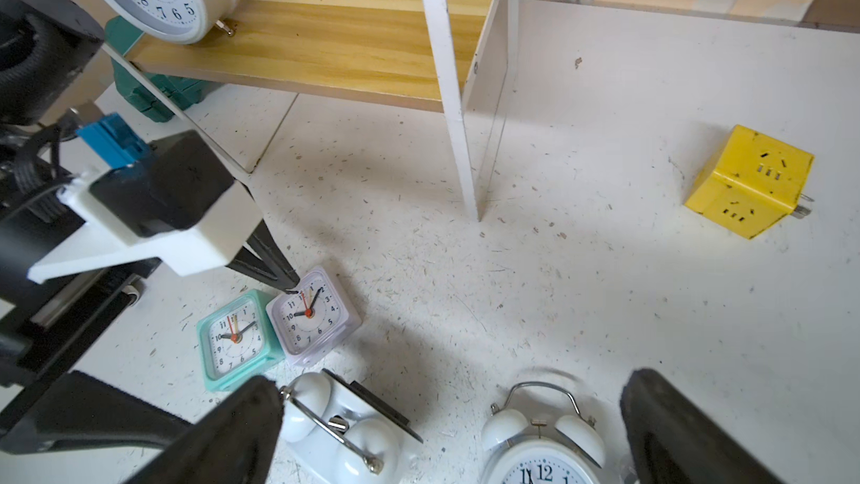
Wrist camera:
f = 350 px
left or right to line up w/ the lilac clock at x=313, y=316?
Left.
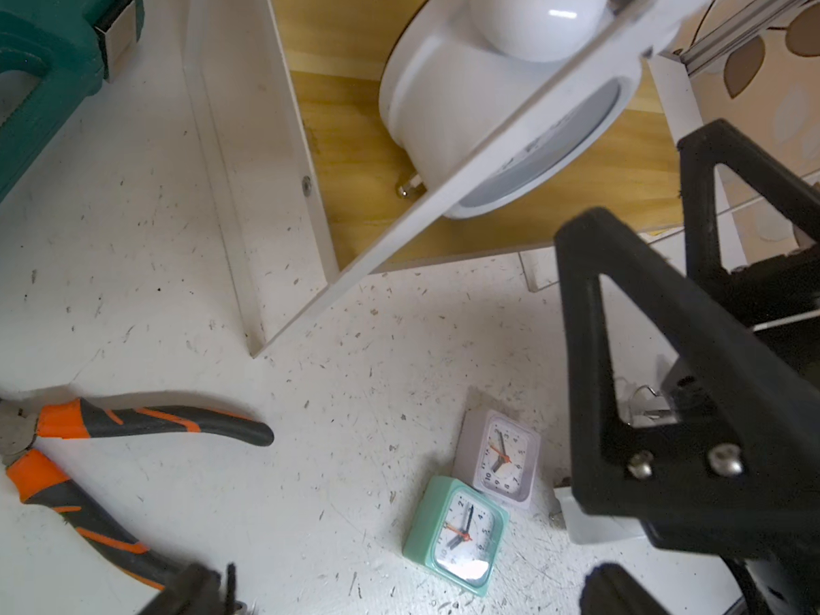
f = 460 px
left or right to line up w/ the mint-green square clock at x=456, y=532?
Right.
